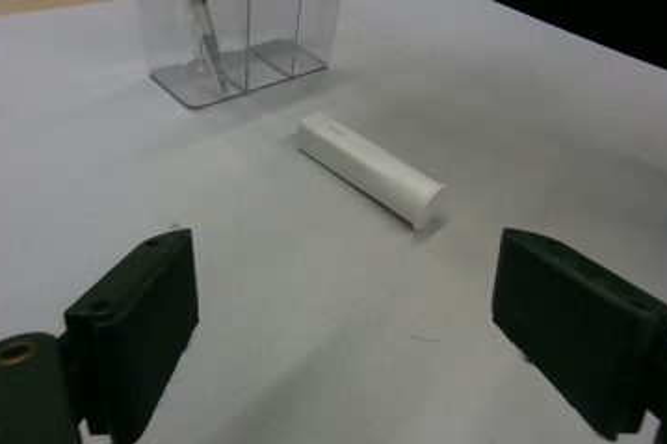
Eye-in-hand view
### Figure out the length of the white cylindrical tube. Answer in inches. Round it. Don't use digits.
four inches

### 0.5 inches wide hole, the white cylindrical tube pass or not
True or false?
false

